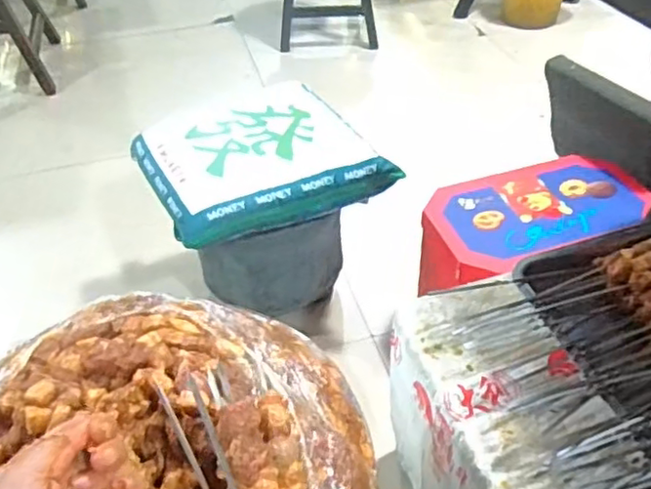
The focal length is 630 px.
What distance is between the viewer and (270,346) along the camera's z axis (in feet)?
1.689

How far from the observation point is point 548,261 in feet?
2.450

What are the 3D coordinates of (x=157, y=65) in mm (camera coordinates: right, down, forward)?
(-490, -522, 1864)

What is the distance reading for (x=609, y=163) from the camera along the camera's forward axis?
3.511ft

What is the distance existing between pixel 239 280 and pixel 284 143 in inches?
9.31

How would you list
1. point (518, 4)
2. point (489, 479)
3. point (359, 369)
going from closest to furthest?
point (489, 479)
point (359, 369)
point (518, 4)

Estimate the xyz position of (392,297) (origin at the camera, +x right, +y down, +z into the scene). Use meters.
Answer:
(0.135, 0.105, 1.248)

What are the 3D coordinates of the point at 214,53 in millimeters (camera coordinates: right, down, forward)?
(-332, -574, 1909)

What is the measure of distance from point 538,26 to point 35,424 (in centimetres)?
182.3

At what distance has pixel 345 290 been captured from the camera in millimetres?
1241

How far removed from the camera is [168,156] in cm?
99.1

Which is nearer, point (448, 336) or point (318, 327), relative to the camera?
point (448, 336)

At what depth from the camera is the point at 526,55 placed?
5.865ft

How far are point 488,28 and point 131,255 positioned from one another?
128.0 cm

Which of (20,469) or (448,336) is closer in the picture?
(20,469)

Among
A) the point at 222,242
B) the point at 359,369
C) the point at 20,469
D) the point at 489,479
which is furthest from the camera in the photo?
the point at 359,369

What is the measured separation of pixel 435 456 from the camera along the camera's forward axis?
28.37 inches

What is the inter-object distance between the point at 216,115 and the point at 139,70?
2.945 ft

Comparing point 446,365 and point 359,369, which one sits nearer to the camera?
point 446,365

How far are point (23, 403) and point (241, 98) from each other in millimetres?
1380

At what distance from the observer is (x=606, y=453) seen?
554mm

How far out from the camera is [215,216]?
87.0cm

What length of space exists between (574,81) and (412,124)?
519 millimetres
